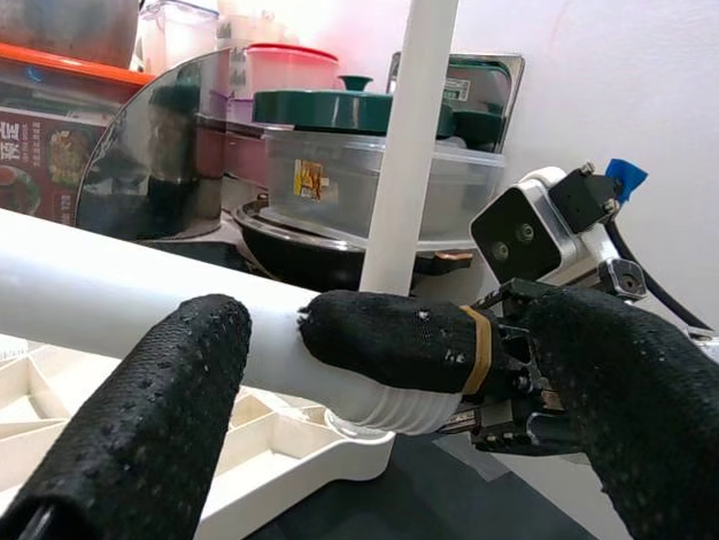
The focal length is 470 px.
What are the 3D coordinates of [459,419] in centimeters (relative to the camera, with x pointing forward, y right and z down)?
(22.8, 4.9, 7.3)

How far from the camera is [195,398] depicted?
0.067 meters

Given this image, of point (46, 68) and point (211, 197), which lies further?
point (211, 197)

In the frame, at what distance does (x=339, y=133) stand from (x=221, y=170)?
0.359m

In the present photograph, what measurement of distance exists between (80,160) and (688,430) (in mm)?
877

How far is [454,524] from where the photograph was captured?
0.324 meters

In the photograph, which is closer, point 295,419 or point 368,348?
point 368,348

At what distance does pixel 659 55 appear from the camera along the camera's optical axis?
0.589m

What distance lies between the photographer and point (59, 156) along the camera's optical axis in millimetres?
741

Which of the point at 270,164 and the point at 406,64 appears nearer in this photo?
the point at 406,64

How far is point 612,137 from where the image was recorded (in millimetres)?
632

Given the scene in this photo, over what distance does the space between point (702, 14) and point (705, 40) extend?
32 millimetres

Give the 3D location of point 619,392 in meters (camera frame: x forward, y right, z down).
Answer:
(0.074, 0.041, 0.019)

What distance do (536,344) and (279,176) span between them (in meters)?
0.740

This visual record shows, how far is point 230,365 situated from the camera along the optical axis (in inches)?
3.31

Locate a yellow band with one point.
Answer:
(482, 351)

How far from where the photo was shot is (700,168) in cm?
55.9

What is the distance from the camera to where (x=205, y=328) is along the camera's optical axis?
0.078 meters
